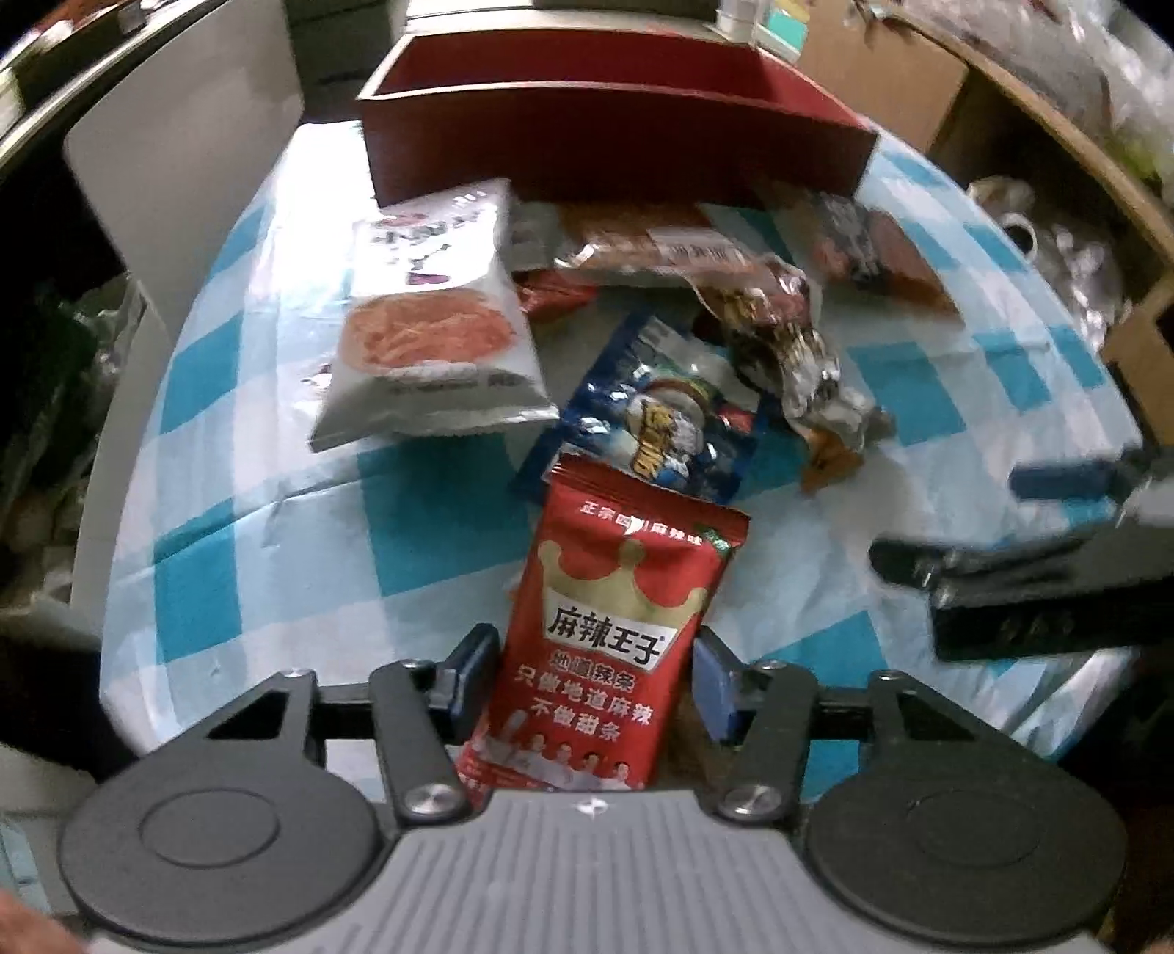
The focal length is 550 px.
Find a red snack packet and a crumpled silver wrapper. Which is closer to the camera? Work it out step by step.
Red snack packet: pixel (623, 588), depth ≈ 14.8 cm
Crumpled silver wrapper: pixel (792, 346), depth ≈ 20.0 cm
Comparison: 14.8 < 20.0
Closer to the camera: red snack packet
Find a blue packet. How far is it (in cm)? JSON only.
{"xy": [660, 419], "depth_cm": 19.0}
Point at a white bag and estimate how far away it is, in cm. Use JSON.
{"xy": [433, 331], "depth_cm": 15.2}
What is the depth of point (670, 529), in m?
0.152
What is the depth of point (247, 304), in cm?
21.9
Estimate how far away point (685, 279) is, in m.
0.199
